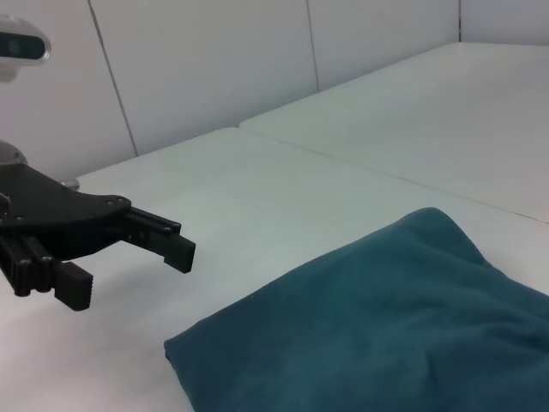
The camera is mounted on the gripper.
Input: What is the true 3D distance from the surface at (314, 25) to the shirt at (386, 335)? Tell me briefly.
Output: roughly 812 mm
Input: What is the true 3D distance from the surface at (33, 322) to the surface at (179, 82)? Tell me briefly.
Output: roughly 545 mm
Input: What is the true 3D distance from the surface at (233, 352) to the surface at (169, 387)? Tell me briefly.
Output: roughly 67 mm
